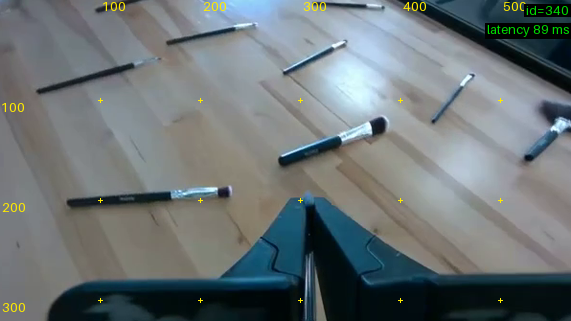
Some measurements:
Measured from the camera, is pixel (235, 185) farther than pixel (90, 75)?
No.
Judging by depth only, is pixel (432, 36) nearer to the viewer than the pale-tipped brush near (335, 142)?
No.
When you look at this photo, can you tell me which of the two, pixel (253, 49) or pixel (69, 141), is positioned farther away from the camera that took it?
pixel (253, 49)
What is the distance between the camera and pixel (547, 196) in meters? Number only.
0.335
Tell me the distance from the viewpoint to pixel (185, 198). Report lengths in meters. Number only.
0.279
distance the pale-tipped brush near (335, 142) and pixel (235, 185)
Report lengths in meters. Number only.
0.117
